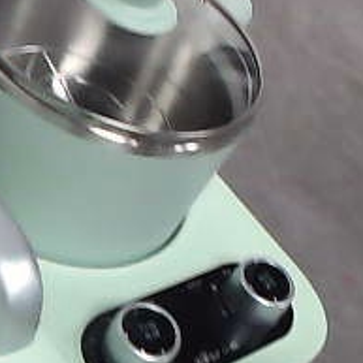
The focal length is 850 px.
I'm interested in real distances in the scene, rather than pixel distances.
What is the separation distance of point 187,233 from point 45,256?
0.294 ft

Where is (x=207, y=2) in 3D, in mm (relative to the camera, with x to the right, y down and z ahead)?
(13, -93, 455)

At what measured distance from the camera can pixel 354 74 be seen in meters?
0.796

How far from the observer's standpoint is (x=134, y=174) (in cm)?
37.9

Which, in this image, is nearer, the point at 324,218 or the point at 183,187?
the point at 183,187

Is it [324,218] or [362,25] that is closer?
[324,218]

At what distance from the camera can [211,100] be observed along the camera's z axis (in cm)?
44.0

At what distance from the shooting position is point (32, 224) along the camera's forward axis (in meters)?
0.399

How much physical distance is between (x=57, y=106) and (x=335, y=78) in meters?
0.466

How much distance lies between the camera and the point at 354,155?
0.704 meters

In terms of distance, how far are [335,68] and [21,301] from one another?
0.536 m

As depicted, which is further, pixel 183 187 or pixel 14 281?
pixel 183 187

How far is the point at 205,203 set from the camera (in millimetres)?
494

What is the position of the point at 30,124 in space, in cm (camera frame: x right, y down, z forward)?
(-6.5, -2.4, 36.4)

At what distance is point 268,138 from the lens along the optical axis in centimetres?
67.0

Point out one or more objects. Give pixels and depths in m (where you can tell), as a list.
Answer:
- steamer (85,162): 0.371 m
- glass lid (113,30)

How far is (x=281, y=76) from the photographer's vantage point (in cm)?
74.4
